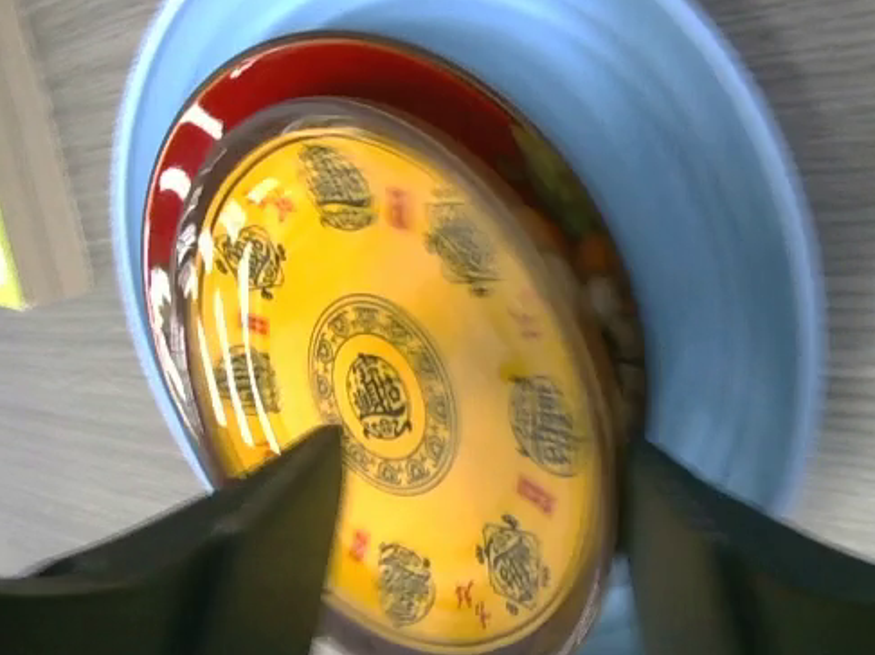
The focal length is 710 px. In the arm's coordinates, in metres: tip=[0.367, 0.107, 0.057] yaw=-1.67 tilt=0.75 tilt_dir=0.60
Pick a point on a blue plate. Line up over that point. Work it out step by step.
Blue plate: pixel (555, 13)
Where the gripper would land: (475, 440)
Error right in the picture ≈ 0.007 m
Error up in the picture ≈ 0.084 m
Picture right, in the arm's axes = (cos(yaw), sin(yaw)) = (cos(-1.67), sin(-1.67)) = (-0.099, -0.995)
Picture up, in the arm's axes = (-sin(yaw), cos(yaw)) = (0.995, -0.099)
Move = error right · picture right + error up · picture up = 0.007 · (-0.099, -0.995) + 0.084 · (0.995, -0.099) = (0.083, -0.015) m
Goal = tip + move = (0.367, 0.107) + (0.083, -0.015) = (0.450, 0.092) m
Distance to move = √(0.083² + (-0.015)²) = 0.084 m
Lined up already (within 0.02 m)? 0.084 ≥ 0.02, so no
